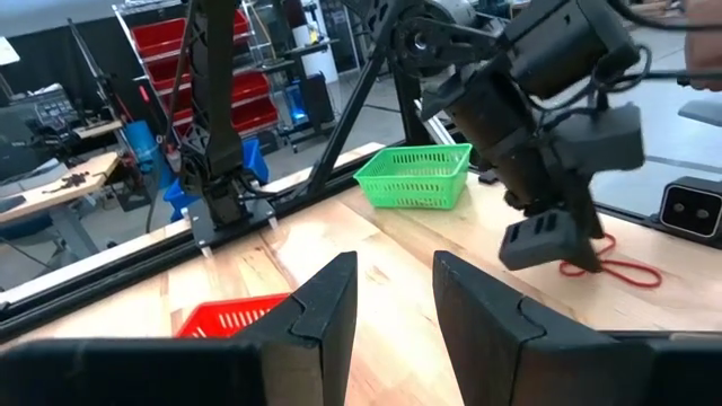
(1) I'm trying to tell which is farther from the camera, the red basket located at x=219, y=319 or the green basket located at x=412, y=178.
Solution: the green basket
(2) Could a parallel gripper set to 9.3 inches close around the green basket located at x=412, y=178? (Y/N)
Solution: Y
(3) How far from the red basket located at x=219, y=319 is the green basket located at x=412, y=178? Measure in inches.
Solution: about 11.5 inches
